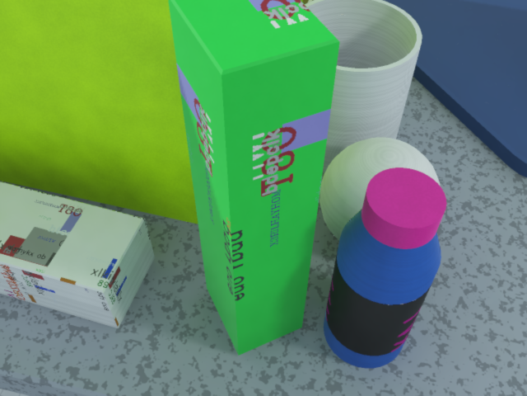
the box @ x=255, y=152 camera depth (centimetres) = 17.7
farther target (the spot at pixel x=84, y=183, the bottle @ x=384, y=267) = spot at pixel x=84, y=183
lens-to-spot at pixel x=153, y=120 distance (centimetres) = 27.8
